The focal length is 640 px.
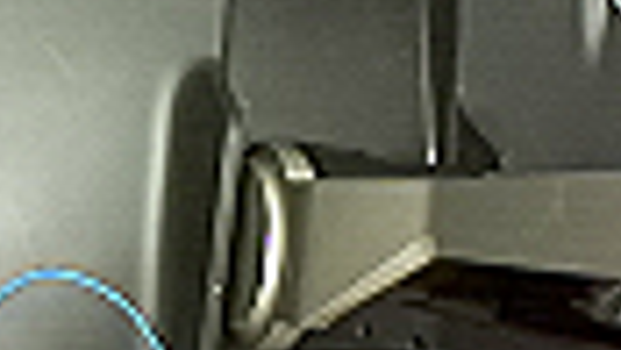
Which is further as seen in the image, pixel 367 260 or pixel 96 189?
pixel 96 189

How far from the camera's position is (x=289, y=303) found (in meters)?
0.33

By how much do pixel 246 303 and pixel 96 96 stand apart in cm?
15.8

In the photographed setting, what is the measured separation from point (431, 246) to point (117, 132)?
0.21m

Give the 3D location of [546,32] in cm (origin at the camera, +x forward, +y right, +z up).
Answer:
(55.4, 18.6, 11.4)

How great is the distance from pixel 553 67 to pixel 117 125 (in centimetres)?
35.7

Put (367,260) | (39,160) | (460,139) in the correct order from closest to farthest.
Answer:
(367,260)
(39,160)
(460,139)

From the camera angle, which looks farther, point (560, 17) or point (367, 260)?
point (560, 17)

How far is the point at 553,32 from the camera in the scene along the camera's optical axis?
558 mm

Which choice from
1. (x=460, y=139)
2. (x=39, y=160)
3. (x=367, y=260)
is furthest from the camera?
(x=460, y=139)

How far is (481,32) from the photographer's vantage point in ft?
1.73

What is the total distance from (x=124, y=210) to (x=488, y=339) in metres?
0.23

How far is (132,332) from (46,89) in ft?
0.51

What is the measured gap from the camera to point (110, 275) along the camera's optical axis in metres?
0.37

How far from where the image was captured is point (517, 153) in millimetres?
521

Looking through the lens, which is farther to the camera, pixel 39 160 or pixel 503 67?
pixel 503 67

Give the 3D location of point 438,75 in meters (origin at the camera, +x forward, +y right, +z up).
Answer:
(0.525, 0.098, 0.078)

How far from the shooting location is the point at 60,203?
364 millimetres

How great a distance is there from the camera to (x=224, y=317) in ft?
1.24

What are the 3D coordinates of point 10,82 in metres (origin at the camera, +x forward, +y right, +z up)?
(0.364, -0.179, 0.056)

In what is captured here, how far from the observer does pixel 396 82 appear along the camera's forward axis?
0.52 metres

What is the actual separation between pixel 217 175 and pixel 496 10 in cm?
28.5

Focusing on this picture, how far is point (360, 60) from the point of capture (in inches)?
20.18
